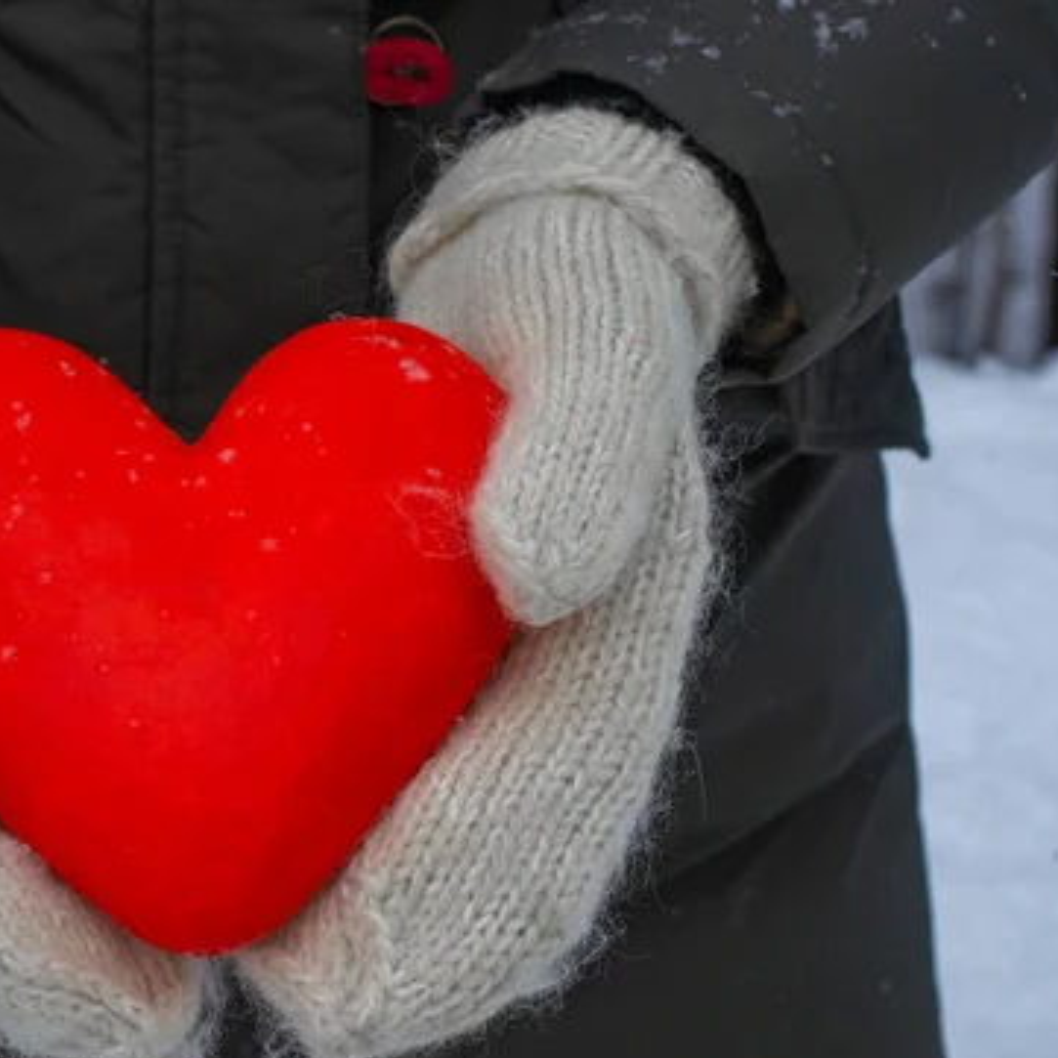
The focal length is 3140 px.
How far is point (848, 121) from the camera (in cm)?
80.4
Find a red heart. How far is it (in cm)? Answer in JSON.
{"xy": [186, 608], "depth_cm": 75.8}
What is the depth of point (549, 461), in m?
0.748
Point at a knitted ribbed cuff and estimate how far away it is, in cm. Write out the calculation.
Position in the image: (611, 177)
Edges: (449, 171), (745, 235)
Size in the image = √((745 − 449)² + (235 − 171)²) = 303 px
Real size ≈ 7.8 cm
Depth = focal length × real size / size in the image = 3140 × 7.8 / 303 = 80.8 cm
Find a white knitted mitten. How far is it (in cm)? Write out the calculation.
Position in the image: (567, 558)
Edges: (435, 1041), (637, 127)
Size in the image = √((637 − 435)² + (1041 − 127)²) = 936 px
Real size ≈ 22.7 cm
Depth = focal length × real size / size in the image = 3140 × 22.7 / 936 = 76.2 cm
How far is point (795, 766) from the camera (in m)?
0.954
